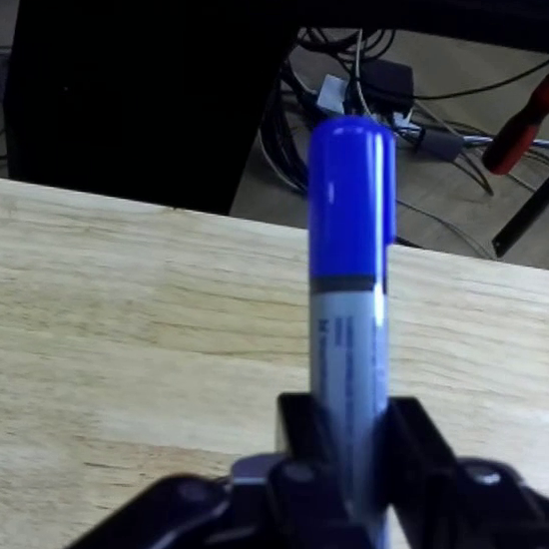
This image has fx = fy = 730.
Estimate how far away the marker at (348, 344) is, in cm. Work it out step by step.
Physical span ~ 1.7 cm
Endpoints: (310, 344), (386, 344)
Span in the image = 386 - 310 = 76 px
Distance from the camera = focal length * physical span / span in the image = 730 * 1.7 / 76 = 16.3 cm
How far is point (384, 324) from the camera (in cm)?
16.5
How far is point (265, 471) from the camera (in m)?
0.140
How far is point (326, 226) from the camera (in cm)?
16.4
